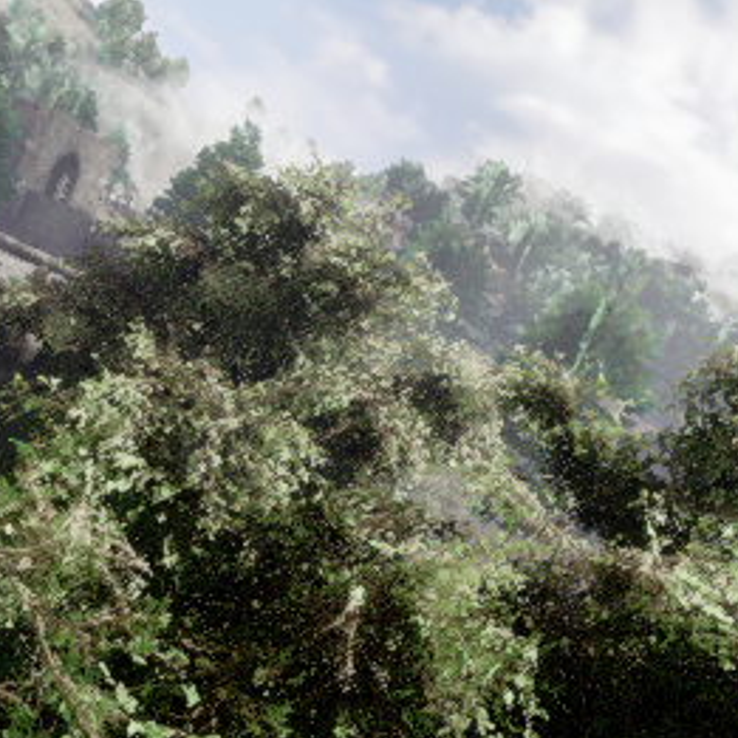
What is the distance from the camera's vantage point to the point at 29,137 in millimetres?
48649

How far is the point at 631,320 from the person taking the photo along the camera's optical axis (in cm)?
2848

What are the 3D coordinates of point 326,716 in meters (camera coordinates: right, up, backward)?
(-0.17, -1.40, -3.62)

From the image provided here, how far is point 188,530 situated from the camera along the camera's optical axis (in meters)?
5.65

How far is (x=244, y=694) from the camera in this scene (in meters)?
3.53

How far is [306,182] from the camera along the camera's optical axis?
42.0ft

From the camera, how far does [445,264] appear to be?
150 feet

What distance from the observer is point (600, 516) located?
7112mm

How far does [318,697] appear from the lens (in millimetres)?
3563

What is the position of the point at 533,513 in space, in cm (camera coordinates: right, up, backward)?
(101, -90, -567)

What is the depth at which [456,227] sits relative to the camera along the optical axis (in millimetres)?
46009

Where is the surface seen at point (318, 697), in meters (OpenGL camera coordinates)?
(-0.21, -1.30, -3.56)
